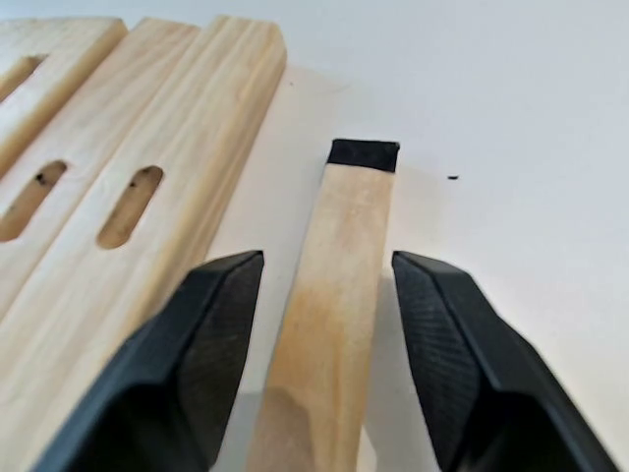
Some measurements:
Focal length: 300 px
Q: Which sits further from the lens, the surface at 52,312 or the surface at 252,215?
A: That would be the surface at 252,215.
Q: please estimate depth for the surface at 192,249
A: About 0.097 m from the camera.
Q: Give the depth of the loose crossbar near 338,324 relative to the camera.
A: 0.087 m or so.
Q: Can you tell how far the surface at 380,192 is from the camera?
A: Its depth is about 0.106 m.
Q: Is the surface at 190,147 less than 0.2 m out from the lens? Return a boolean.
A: true
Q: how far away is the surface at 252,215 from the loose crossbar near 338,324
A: I'd say 0.057 m.
